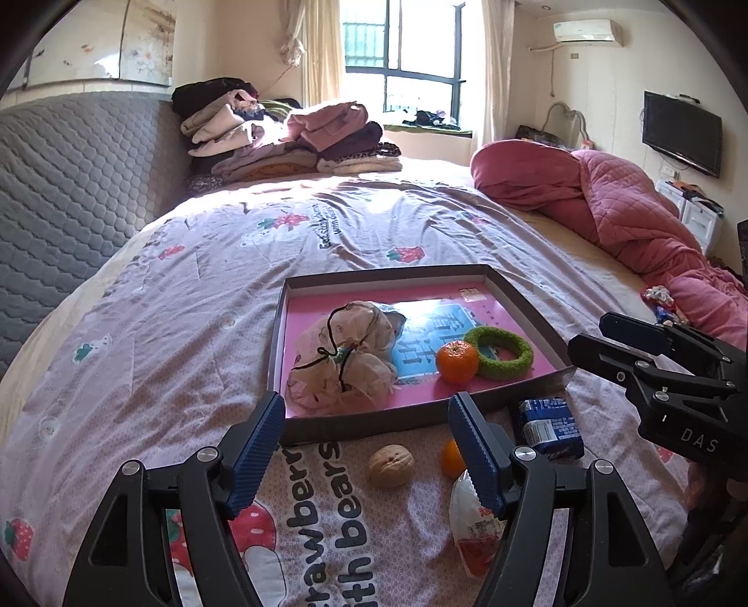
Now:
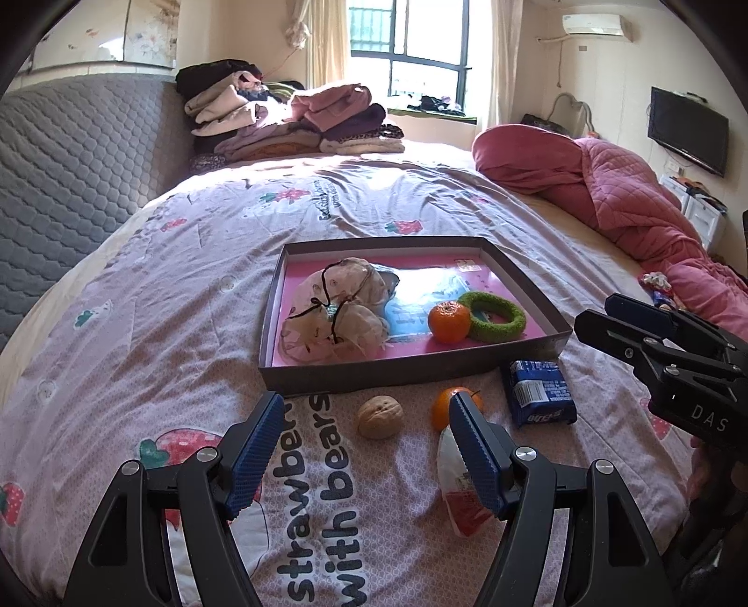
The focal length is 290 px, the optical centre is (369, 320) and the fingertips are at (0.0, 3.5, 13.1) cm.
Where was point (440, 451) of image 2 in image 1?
[452, 502]
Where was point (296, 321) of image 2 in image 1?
[303, 372]
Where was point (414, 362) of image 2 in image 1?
[423, 409]
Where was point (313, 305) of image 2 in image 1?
[320, 356]
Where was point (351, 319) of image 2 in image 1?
[359, 368]
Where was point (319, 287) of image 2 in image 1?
[325, 336]
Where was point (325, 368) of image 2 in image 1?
[334, 419]
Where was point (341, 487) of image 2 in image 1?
[355, 535]
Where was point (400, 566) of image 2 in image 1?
[415, 605]
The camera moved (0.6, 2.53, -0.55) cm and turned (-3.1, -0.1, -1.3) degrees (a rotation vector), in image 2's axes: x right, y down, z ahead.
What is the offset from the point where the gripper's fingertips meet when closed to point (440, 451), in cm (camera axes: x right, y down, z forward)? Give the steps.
Same point in image 1: (452, 502)
Lens distortion: too large to triangulate
Depth by eye: about 15.2 cm
Right of the camera: about 4.1 cm
Down from the camera: about 7.6 cm
From the fingertips = (right, down, depth) - fingertips = (4.1, 7.6, 15.2) - (0.0, 3.5, 13.1) = (4.1, 4.1, 2.1) cm
Between the fingers? no
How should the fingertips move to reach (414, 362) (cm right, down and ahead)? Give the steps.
Same point in image 1: (423, 409)
Lens distortion: too large to triangulate
Depth by eye: about 22.3 cm
Right of the camera: about 3.6 cm
Down from the camera: about 3.3 cm
From the fingertips = (right, down, depth) - fingertips = (3.6, 3.3, 22.3) - (0.0, 3.5, 13.1) = (3.6, -0.2, 9.2) cm
Between the fingers? no
